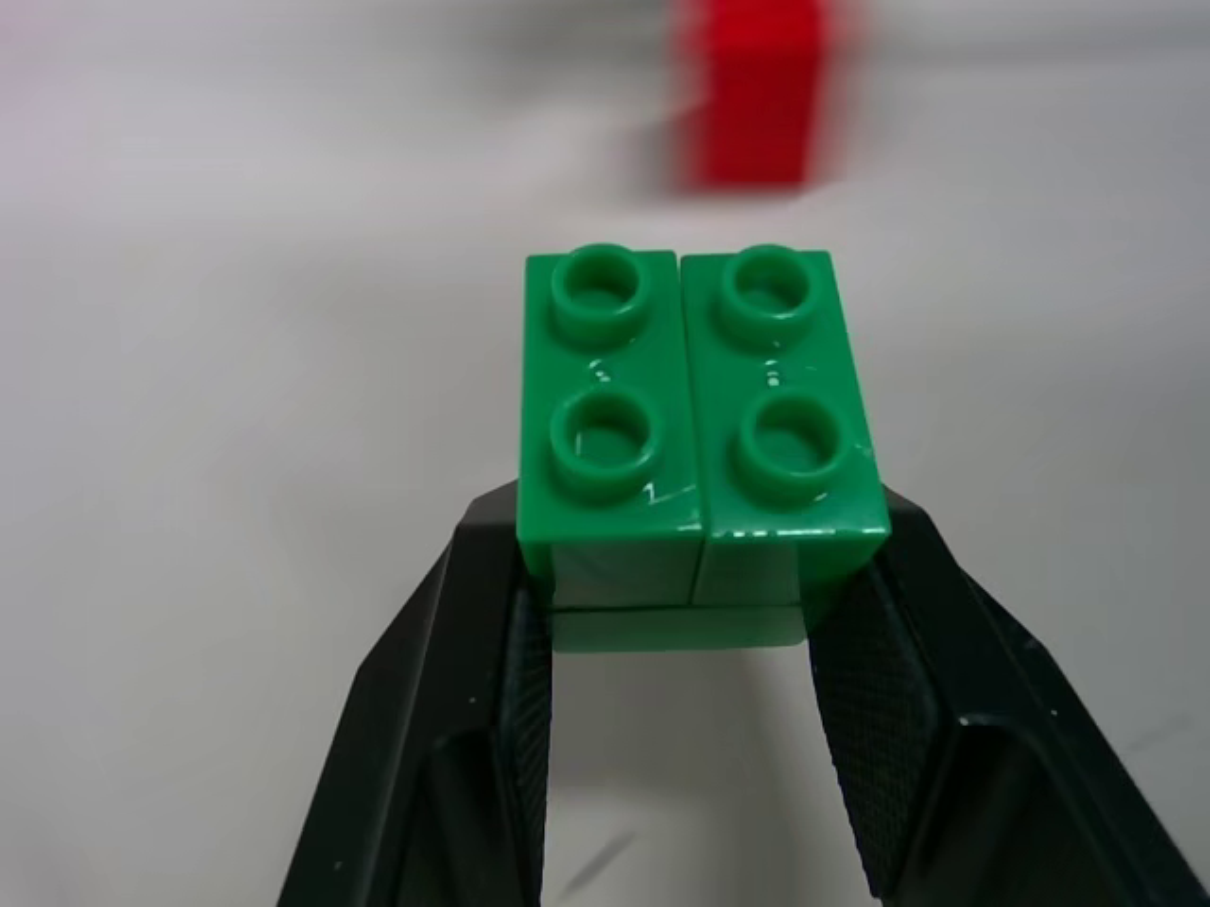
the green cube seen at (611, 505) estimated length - 0.04 m
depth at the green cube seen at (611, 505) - 0.07 m
